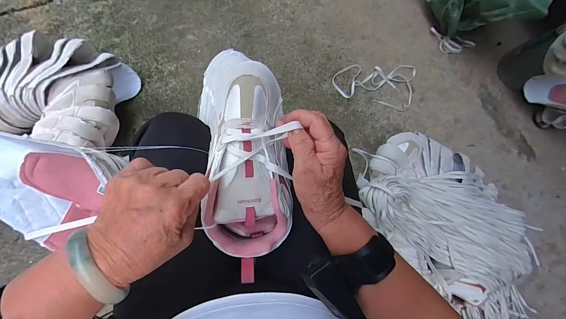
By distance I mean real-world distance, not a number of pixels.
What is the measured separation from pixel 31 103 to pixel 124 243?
0.70 m

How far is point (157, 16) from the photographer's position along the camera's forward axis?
2.805 ft

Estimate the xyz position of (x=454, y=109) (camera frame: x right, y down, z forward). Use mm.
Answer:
(585, -170, 891)

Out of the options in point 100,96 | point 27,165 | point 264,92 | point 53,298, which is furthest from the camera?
point 100,96

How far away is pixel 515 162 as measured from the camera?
907 millimetres

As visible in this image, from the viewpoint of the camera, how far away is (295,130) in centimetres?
27.8

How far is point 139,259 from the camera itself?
202 mm

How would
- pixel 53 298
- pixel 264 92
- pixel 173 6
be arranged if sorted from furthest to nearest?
1. pixel 173 6
2. pixel 264 92
3. pixel 53 298

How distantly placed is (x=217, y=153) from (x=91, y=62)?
0.64 meters

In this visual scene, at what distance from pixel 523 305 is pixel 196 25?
4.499 ft

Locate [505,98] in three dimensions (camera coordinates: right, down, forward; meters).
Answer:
(0.782, -0.213, 0.922)

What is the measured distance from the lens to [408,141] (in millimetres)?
707

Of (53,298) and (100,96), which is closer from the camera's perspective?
(53,298)

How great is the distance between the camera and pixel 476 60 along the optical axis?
3.037 ft

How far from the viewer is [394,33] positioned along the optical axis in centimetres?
91.2

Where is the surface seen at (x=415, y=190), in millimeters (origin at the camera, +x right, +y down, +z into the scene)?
(334, 78, 658)

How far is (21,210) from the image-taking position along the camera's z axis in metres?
0.36

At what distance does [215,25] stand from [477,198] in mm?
939

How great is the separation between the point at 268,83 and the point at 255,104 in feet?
0.11

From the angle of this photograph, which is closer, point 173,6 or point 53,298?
point 53,298

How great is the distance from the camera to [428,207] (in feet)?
2.14

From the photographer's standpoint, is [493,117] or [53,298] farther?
[493,117]

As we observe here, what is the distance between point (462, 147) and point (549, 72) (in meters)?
0.30
